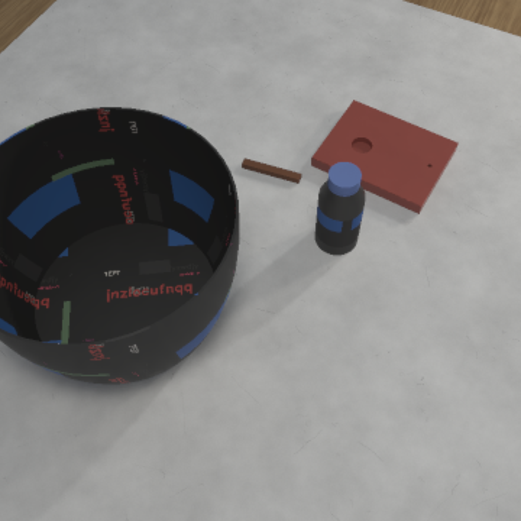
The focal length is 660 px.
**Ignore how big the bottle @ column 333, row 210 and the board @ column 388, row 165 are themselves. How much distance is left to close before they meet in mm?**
~48 millimetres

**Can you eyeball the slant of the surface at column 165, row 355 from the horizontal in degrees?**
~80°

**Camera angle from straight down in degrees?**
~32°

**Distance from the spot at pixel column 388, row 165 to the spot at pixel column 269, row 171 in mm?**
~130 millimetres

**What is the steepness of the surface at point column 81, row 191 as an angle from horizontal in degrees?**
~76°

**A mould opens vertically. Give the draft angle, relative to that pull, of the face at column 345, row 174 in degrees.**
~90°

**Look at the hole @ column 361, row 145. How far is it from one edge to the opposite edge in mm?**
~23 millimetres

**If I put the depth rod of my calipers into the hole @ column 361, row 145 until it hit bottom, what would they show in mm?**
~8 millimetres

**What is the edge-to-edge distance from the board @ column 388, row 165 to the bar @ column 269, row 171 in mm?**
~21 millimetres

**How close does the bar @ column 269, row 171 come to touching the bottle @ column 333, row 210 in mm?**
~57 millimetres

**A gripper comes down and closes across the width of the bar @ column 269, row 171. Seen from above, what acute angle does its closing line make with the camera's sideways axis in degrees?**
~68°

